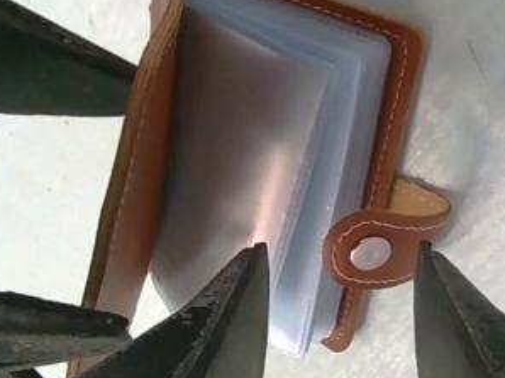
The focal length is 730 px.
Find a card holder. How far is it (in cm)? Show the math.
Location: (273, 90)
Edges: (123, 128), (444, 198)
Apparent size = √((444 − 123)² + (198 − 128)²) = 329 px
True size ≈ 8.3 cm
Depth = focal length × true size / apparent size = 730 × 8.3 / 329 = 18.4 cm
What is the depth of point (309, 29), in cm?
17.4
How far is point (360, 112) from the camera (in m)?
0.175
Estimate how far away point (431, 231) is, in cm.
18.6
